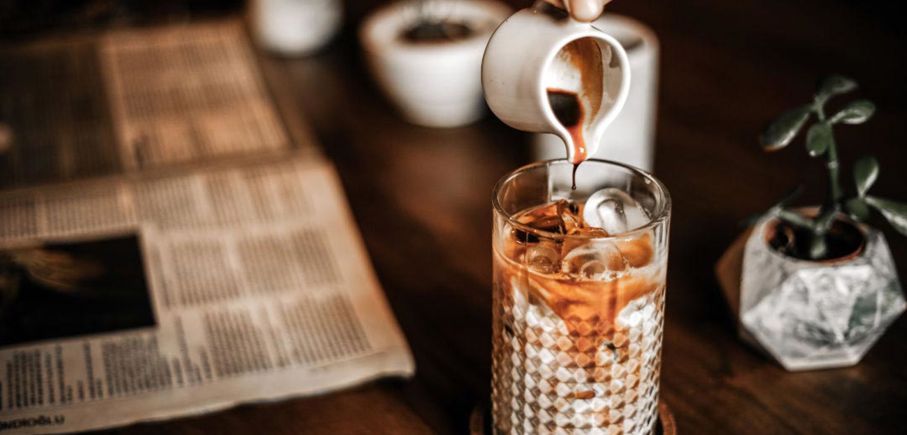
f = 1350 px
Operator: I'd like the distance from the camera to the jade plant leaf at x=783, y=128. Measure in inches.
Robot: It's about 26.0 inches away.
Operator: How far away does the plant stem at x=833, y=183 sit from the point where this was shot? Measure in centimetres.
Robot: About 68.4 centimetres from the camera.
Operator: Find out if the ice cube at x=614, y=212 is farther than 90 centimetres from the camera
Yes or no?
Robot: no
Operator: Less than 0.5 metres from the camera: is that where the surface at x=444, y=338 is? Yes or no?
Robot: no
